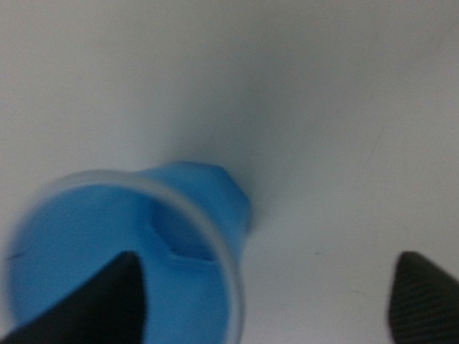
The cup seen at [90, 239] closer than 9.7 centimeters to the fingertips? Yes.
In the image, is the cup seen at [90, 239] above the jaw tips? Yes.
